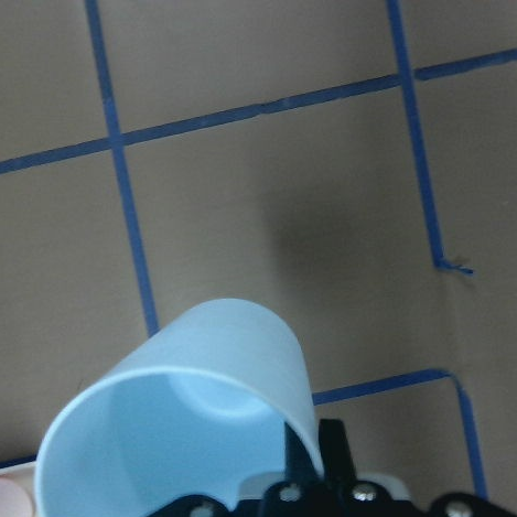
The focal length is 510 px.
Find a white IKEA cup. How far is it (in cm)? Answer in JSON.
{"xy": [189, 413], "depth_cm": 19.9}
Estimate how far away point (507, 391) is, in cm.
42.0
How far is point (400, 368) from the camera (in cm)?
42.0
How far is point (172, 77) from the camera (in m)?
0.415
